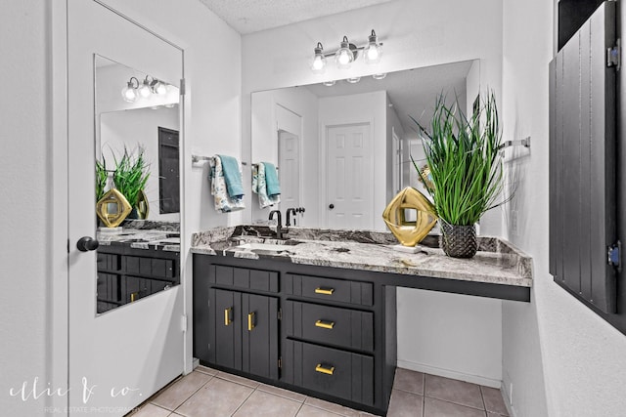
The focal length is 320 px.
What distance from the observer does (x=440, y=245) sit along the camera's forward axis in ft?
6.80

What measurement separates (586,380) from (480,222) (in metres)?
1.28

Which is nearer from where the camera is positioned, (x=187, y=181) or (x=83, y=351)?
(x=83, y=351)

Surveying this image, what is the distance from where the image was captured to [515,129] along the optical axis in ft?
5.32

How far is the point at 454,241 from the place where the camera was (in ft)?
5.84

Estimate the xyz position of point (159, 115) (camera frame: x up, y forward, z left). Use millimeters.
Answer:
(554, 1936, 913)

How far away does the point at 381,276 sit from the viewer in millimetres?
1644

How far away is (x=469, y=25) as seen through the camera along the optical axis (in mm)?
1979

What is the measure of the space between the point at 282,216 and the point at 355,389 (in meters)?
1.32

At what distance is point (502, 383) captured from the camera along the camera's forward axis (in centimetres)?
191

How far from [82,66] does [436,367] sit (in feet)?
8.45

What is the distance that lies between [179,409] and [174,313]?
530 mm

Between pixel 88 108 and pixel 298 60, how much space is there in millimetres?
1471

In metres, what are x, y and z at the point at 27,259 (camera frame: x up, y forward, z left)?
(-0.20, 1.30, 1.14)

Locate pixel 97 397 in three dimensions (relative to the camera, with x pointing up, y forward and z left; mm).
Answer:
(-909, 1555, 1033)

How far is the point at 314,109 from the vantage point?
7.82 feet

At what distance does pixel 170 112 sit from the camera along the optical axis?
2.00 m

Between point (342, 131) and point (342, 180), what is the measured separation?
1.14ft

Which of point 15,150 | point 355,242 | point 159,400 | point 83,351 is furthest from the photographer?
point 355,242

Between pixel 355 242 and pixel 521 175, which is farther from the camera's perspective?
pixel 355 242

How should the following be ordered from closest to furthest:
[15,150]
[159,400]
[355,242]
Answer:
[15,150]
[159,400]
[355,242]

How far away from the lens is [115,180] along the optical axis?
1.68 m

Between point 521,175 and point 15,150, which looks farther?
point 521,175
